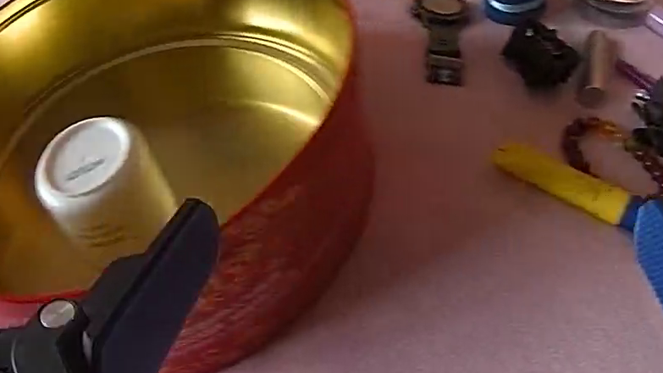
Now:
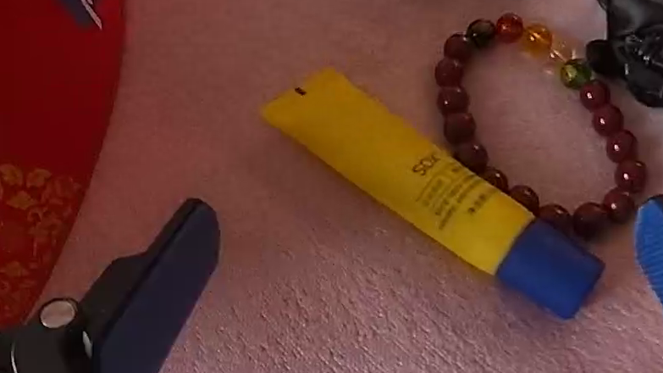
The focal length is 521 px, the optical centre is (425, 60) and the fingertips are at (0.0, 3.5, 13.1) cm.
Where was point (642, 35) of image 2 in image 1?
[662, 121]
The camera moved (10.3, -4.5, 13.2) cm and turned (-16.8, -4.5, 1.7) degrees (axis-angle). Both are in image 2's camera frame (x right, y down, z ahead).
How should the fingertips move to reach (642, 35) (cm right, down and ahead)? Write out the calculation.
In image 1: (662, 121)
Lens distortion: too large to triangulate
Depth by eye ~ 15.1 cm
Right of the camera ~ 6.7 cm
Down from the camera ~ -0.8 cm
From the fingertips = (right, down, depth) - fingertips = (6.7, -0.8, 15.1) - (0.0, 3.5, 13.1) = (6.7, -4.3, 2.0) cm
Is that point where the fingertips would close? no
